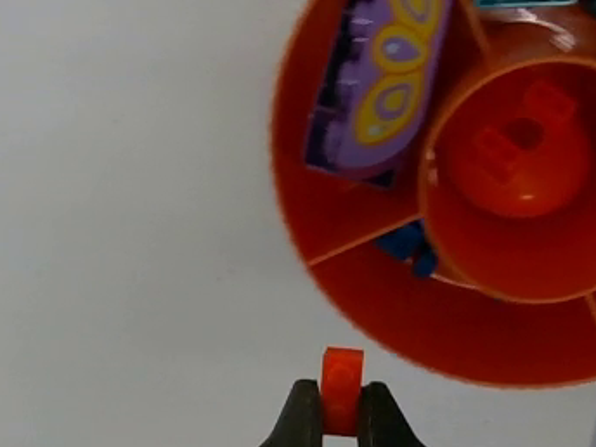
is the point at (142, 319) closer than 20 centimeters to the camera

nope

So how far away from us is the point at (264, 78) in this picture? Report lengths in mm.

Estimated at 288 millimeters.

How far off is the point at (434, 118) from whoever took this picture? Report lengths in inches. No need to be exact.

I'd estimate 7 inches.

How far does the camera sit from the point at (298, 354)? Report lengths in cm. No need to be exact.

Depth: 33 centimeters.

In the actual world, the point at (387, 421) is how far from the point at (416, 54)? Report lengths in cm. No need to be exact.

I'd say 10 centimeters.

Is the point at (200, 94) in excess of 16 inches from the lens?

nope

